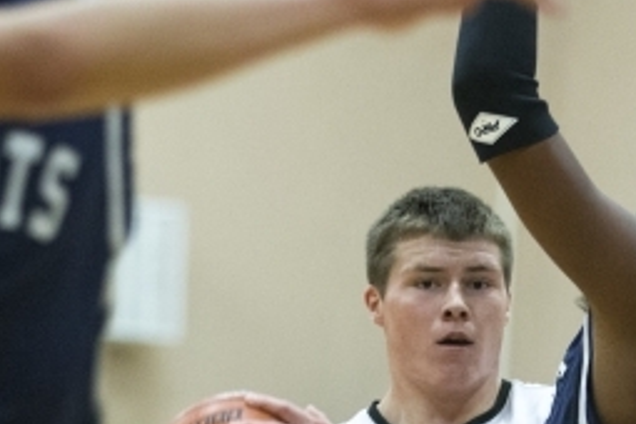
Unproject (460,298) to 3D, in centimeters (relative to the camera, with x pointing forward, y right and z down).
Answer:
(911, 33, 20)

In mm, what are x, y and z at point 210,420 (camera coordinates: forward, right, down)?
(7735, -213, 413)

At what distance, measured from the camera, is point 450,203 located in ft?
31.0

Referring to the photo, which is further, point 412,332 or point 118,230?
point 412,332

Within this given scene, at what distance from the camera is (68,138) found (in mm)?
4341

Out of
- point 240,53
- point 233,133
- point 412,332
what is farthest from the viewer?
point 233,133

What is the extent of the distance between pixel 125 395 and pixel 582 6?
395 cm

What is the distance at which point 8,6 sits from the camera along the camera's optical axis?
4.42m

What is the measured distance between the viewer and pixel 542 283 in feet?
50.9

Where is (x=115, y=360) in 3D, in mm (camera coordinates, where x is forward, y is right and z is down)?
(12555, -650, 478)

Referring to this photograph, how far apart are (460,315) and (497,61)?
229cm

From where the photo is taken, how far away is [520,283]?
51.2ft

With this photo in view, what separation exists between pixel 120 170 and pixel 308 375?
30.7ft

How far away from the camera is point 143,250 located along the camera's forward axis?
1262 centimetres

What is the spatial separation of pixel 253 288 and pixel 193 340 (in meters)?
0.63

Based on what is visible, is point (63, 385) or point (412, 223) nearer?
point (63, 385)

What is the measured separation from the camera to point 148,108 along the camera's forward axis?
42.7 ft

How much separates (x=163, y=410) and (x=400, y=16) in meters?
9.21

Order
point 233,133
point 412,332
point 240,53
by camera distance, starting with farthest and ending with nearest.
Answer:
point 233,133, point 412,332, point 240,53

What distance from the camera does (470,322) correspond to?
9.09 metres

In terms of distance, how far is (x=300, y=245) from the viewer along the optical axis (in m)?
13.9

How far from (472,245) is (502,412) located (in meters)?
0.41

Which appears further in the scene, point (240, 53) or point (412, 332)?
point (412, 332)
